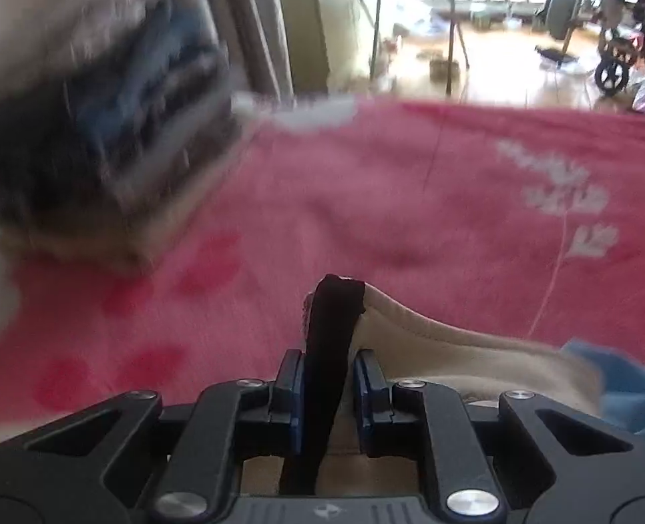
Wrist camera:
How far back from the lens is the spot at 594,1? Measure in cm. 142.6 cm.
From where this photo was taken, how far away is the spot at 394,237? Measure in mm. 352 mm.
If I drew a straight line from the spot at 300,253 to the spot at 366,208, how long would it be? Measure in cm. 6.6 cm.
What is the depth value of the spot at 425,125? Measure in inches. 18.7 in.
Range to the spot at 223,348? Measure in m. 0.298 m.
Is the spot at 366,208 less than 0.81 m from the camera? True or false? True.
